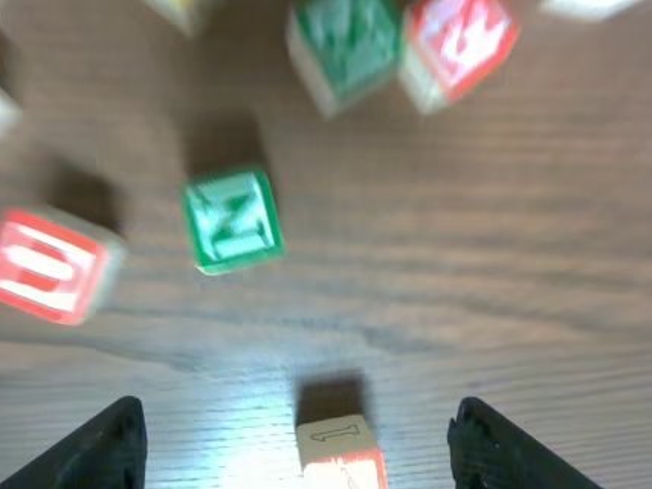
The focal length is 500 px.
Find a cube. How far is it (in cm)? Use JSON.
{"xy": [228, 202], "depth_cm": 16.5}
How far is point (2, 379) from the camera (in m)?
0.19
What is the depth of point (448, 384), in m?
0.21
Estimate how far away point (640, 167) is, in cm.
21.1
